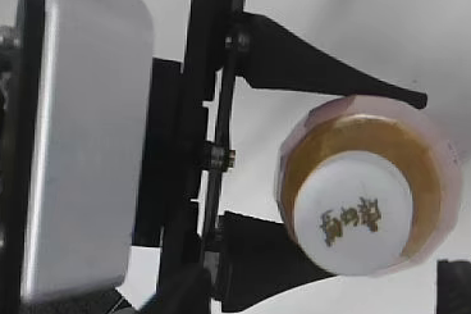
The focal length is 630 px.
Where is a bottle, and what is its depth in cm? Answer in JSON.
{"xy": [367, 176], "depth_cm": 17.3}
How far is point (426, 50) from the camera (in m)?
0.366
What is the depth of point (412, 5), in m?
0.367
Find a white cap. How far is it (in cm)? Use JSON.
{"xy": [353, 201], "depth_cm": 17.2}
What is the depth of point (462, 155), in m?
0.363
